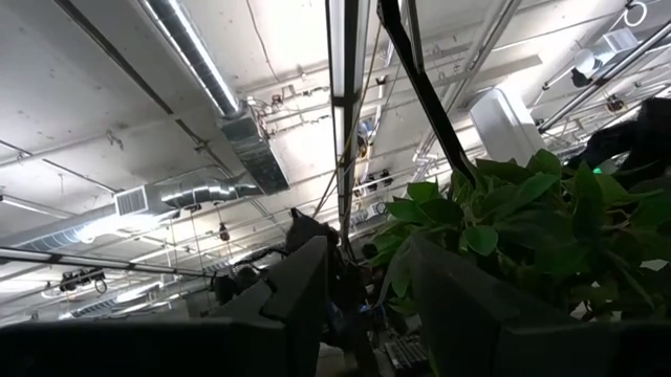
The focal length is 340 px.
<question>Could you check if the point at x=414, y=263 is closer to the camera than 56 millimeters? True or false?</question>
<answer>false</answer>
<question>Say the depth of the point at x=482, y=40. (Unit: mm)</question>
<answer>approx. 2873 millimeters</answer>
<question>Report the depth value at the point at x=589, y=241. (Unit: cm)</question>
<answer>approx. 19.5 centimeters</answer>
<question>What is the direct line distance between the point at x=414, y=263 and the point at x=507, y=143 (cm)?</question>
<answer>approx. 374.9 centimeters</answer>
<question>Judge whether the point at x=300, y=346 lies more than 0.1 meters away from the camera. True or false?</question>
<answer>false</answer>
